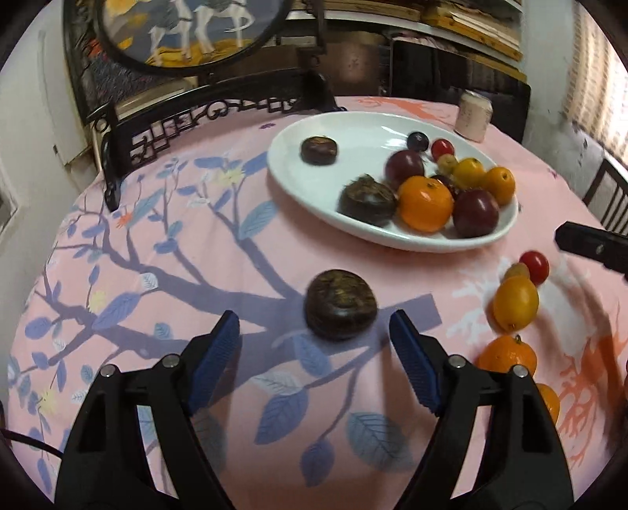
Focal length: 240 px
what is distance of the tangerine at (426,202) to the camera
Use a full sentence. The camera sees the tangerine at (426,202) at a depth of 15.3 cm.
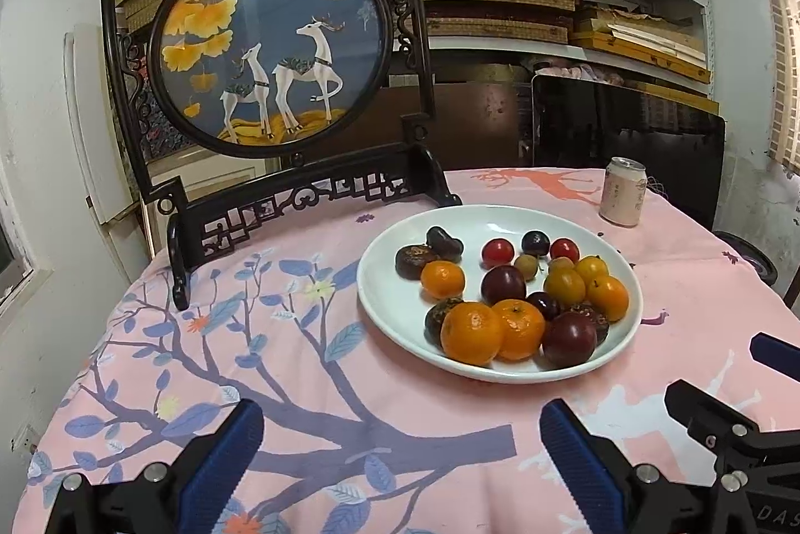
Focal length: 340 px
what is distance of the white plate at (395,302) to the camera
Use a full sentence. The camera sees the white plate at (395,302) at a depth of 29.6 cm.
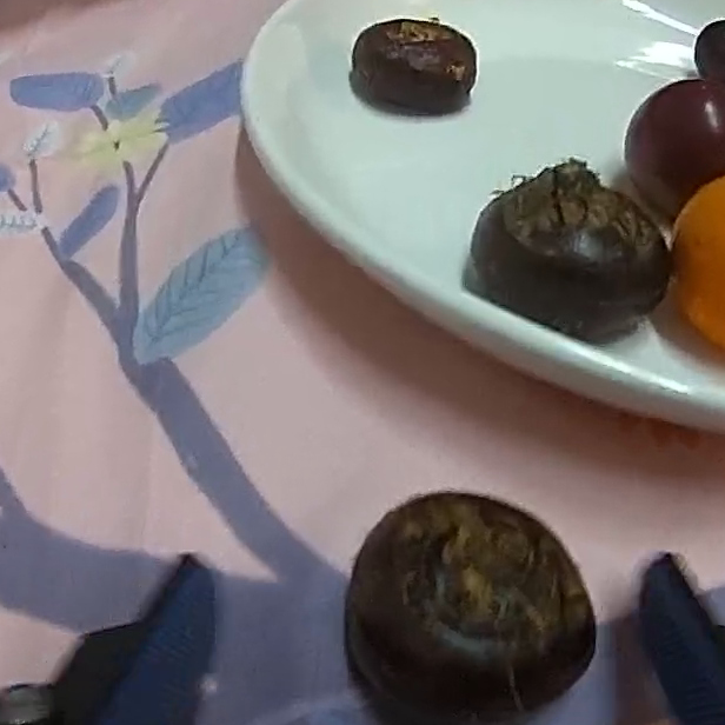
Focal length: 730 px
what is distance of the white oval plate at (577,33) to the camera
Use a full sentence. The camera sees the white oval plate at (577,33) at a depth of 26.6 cm.
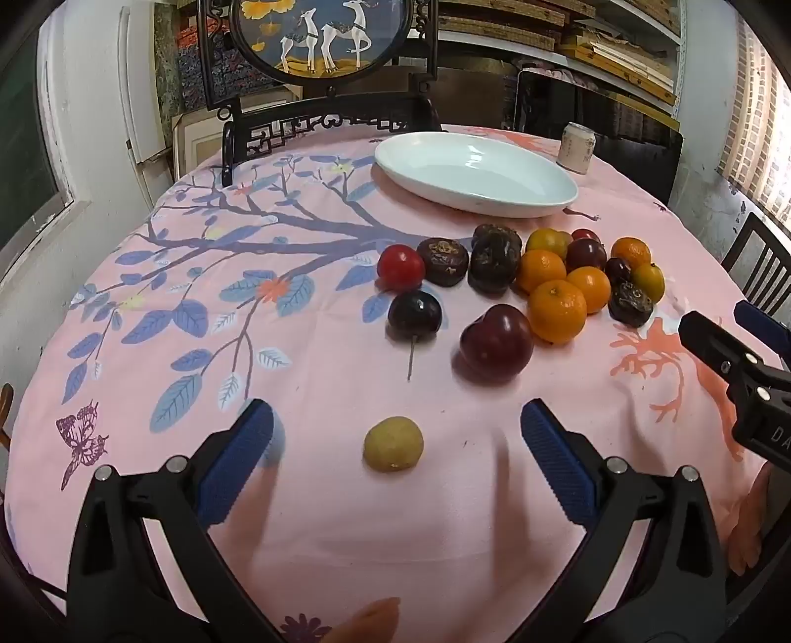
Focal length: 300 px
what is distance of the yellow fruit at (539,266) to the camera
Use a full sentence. The camera sees the yellow fruit at (539,266) at a depth of 19.2 cm.
